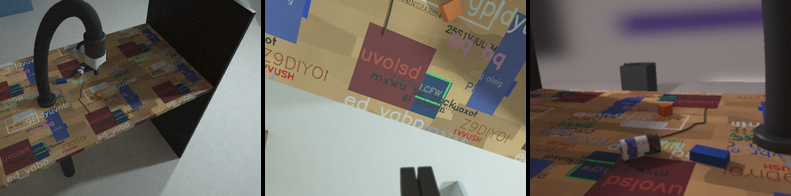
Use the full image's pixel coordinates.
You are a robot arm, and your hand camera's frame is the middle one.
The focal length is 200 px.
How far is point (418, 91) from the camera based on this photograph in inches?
15.11

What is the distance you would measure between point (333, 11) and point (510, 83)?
34.4cm

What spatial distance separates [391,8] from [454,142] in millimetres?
1335

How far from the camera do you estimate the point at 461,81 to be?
38.1 centimetres

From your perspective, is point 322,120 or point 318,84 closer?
point 318,84

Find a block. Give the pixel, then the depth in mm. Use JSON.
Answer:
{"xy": [451, 10], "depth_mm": 310}

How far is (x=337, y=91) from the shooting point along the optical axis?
377 mm

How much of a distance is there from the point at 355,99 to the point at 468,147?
4.399ft

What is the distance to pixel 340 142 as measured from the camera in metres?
1.444

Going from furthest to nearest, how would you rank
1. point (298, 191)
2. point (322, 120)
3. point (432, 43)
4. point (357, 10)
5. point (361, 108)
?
1. point (298, 191)
2. point (322, 120)
3. point (361, 108)
4. point (432, 43)
5. point (357, 10)

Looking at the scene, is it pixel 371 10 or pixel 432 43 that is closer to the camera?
pixel 371 10

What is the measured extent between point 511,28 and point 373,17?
0.239m

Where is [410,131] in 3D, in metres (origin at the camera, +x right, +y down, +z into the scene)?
(0.107, 0.233, 1.437)

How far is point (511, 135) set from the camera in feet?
1.413

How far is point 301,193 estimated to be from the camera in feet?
5.250

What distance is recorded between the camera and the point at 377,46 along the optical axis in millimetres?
350

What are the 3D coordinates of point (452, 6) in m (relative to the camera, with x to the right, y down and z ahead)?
(0.086, -0.139, 0.309)

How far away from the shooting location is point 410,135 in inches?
57.12
